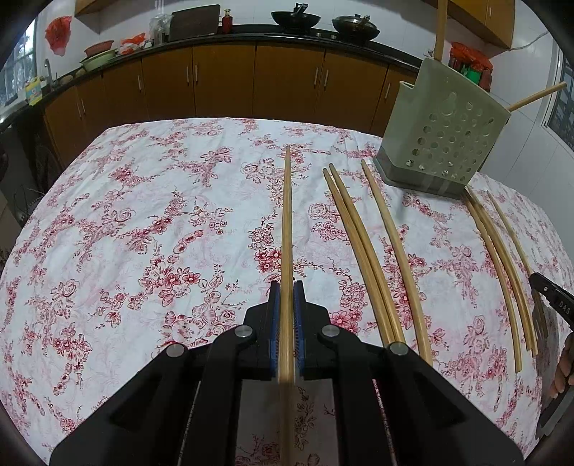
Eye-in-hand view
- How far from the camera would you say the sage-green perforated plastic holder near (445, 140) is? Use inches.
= 7
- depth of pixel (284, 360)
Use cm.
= 10
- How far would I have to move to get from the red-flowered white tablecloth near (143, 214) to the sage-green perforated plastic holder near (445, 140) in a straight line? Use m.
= 0.29
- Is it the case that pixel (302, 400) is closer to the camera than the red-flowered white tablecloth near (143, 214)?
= yes
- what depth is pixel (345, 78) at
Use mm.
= 1022
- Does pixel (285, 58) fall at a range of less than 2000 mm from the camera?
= yes
